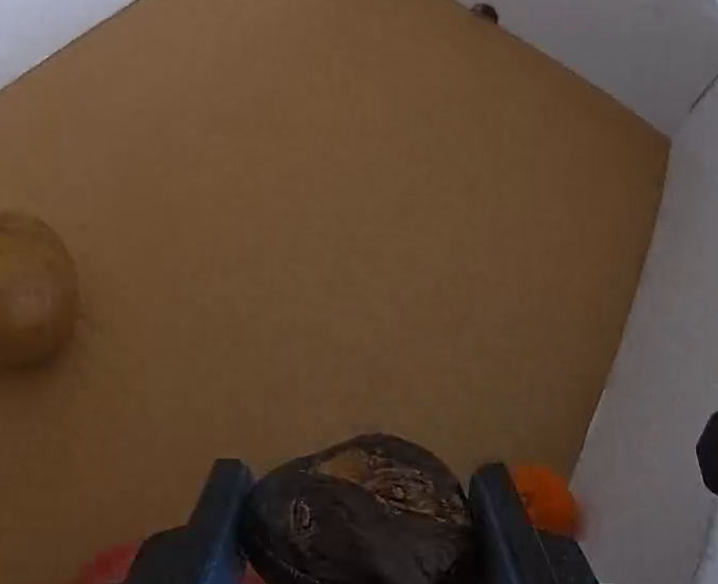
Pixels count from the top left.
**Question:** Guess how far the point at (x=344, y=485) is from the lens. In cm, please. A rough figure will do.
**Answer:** 10

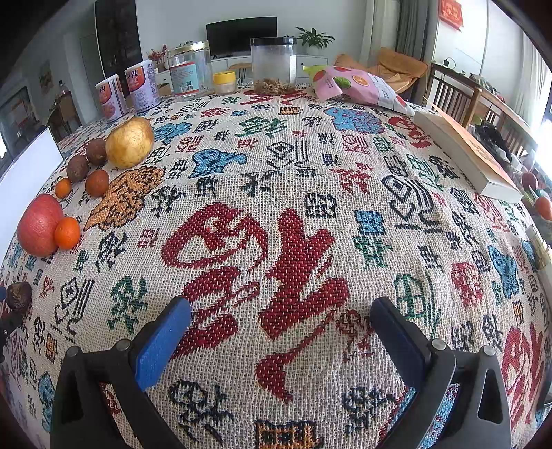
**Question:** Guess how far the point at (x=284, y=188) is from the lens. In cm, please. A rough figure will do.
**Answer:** 15

